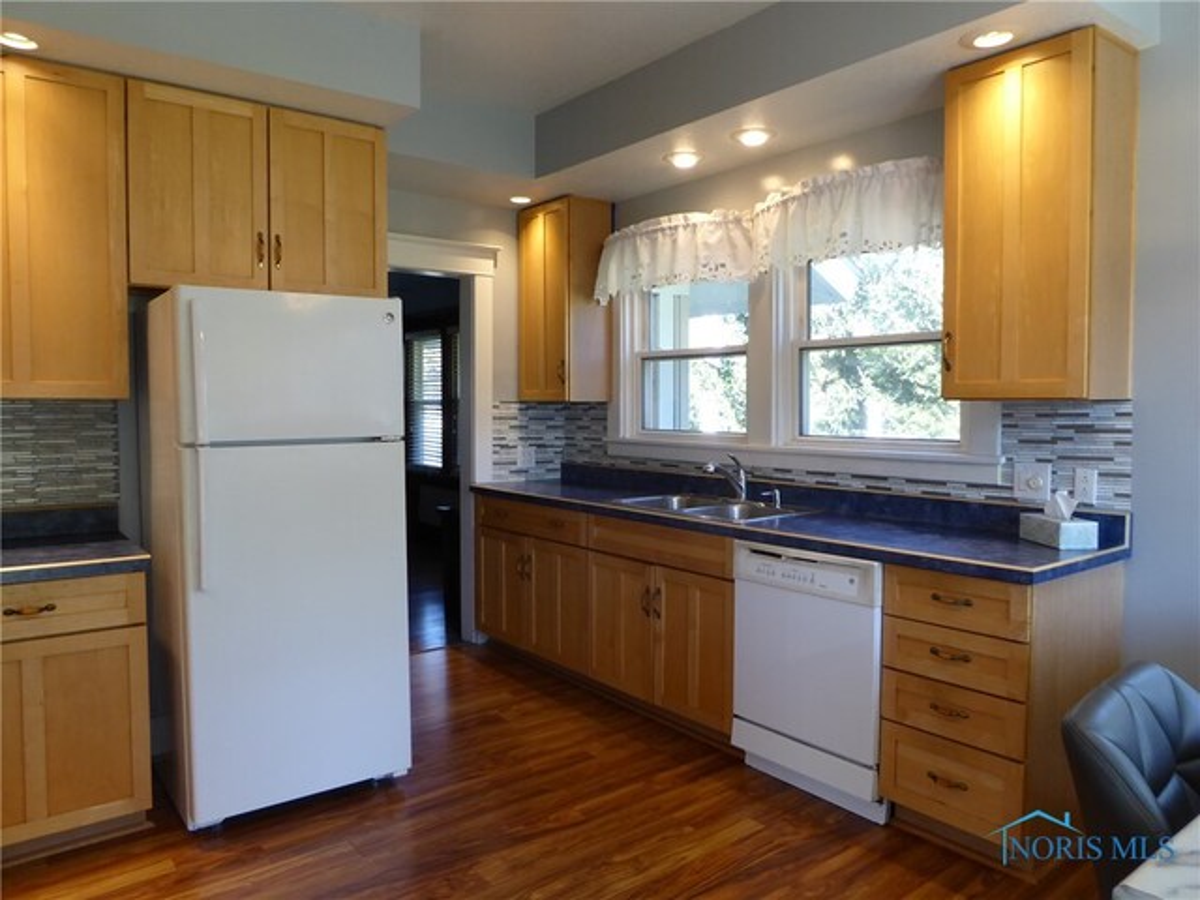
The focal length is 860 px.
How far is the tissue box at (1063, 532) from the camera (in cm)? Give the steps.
Endpoints: (1018, 528), (1099, 537)
Physical span ~ 23.7 cm
Span in pixels = sqrt((1099 - 1018)**2 + (537 - 528)**2) = 81 px
Depth = focal length * physical span / span in pixels = 860 * 23.7 / 81 = 251.6 cm
